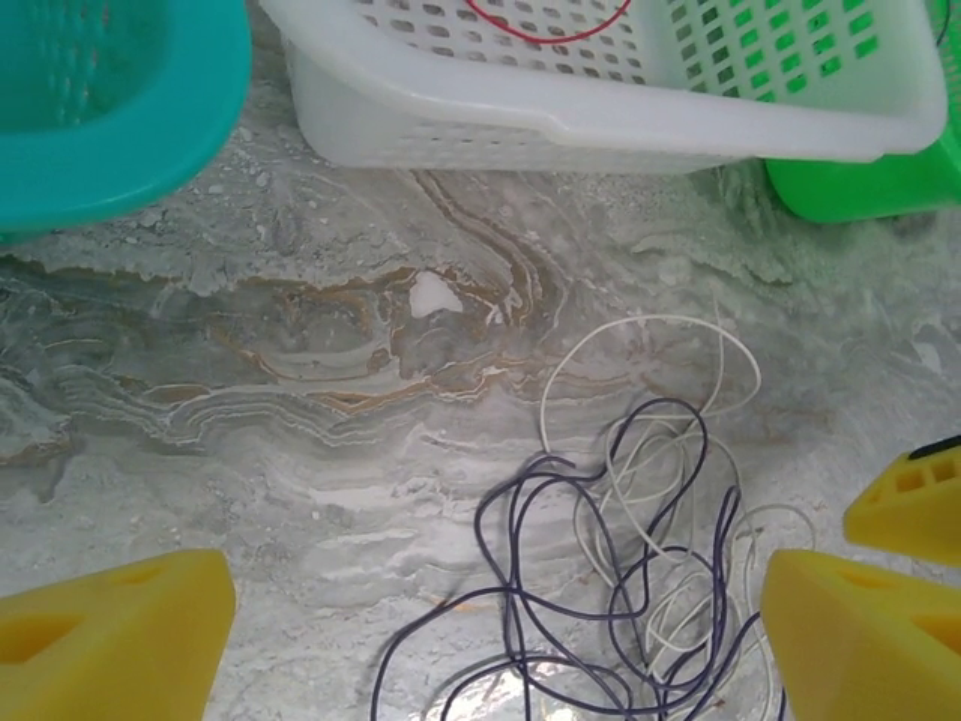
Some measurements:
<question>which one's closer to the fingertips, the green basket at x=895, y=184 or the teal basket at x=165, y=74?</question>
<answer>the teal basket</answer>
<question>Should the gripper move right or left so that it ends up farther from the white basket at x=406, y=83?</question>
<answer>right</answer>
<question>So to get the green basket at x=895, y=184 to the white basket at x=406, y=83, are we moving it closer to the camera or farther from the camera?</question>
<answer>closer</answer>
